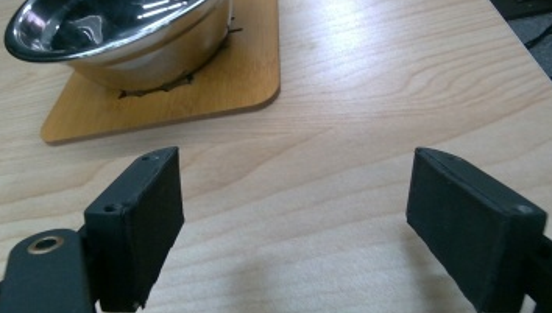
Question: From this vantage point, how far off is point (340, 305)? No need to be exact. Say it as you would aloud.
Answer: eleven centimetres

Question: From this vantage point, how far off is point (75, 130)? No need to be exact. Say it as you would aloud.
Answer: eighteen centimetres

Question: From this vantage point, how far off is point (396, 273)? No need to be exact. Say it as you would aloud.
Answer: eleven centimetres

